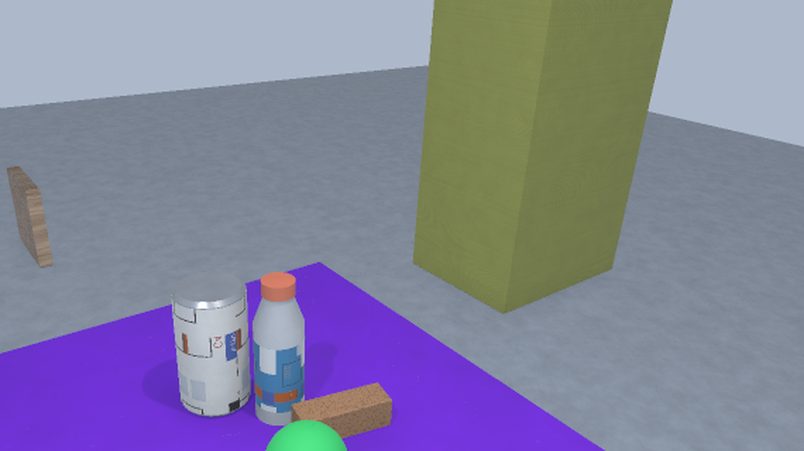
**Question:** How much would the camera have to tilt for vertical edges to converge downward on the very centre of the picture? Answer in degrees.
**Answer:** 67 degrees

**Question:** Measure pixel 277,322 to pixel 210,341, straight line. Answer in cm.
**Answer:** 6.3 cm

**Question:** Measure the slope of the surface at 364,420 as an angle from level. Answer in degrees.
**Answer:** 90 degrees

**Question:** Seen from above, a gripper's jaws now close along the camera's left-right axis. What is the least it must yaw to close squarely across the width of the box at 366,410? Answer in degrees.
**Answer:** 60 degrees

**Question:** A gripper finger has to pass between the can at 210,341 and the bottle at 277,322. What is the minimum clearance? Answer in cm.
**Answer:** 0.9 cm

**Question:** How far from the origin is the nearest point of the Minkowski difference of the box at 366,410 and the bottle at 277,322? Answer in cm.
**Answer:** 0.8 cm

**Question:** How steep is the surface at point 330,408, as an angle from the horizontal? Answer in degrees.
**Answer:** 1 degree

